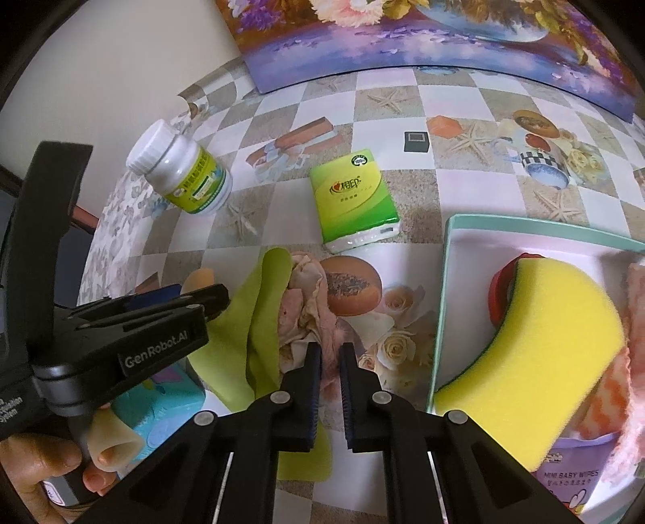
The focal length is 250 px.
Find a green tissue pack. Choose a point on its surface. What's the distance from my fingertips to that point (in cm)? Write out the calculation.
Where the fingertips would meet: at (328, 352), depth ≈ 12.9 cm
Green tissue pack: at (357, 211), depth ≈ 14.2 cm
Ahead = object depth - fingertip depth = 14.2 - 12.9 = 1.3 cm
Right of the fingertips ≈ 1.7 cm
Down from the fingertips ≈ -7.9 cm
Total distance = √(ahead² + right² + down²) = √(1.3² + 1.7² + (-7.9)²) = 8.2 cm
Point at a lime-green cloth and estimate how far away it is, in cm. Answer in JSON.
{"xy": [238, 361], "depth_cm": 12.9}
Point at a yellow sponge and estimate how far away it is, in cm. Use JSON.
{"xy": [529, 366], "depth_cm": 7.2}
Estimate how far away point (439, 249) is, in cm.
14.4
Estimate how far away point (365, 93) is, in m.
0.201
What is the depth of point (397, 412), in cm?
7.0
